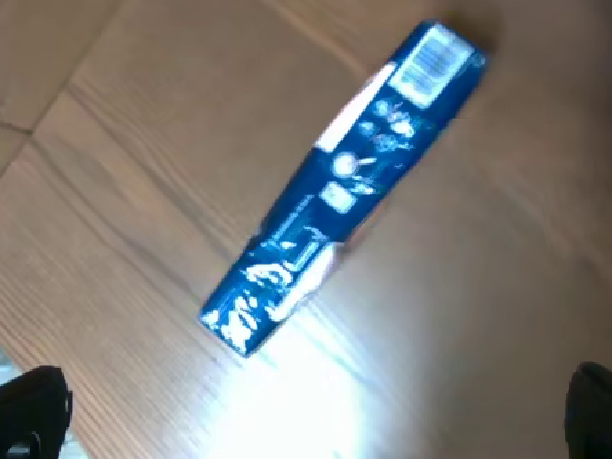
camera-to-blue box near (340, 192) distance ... 31.5 centimeters.
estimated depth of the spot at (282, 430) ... 39.7 centimeters.
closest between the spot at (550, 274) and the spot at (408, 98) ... The spot at (408, 98).
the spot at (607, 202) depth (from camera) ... 34.4 centimeters.
